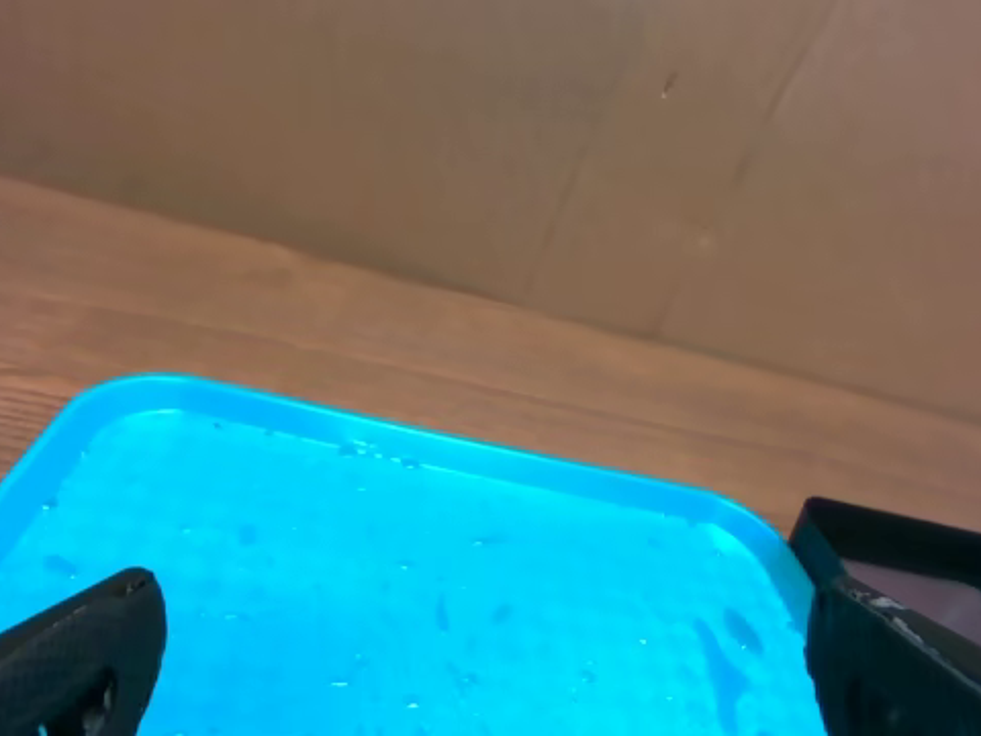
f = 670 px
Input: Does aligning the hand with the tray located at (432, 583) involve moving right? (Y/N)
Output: N
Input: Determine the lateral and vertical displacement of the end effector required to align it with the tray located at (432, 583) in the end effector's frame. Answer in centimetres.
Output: left by 2.6, down by 15.4
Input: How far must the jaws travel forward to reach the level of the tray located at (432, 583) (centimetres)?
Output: 16.4
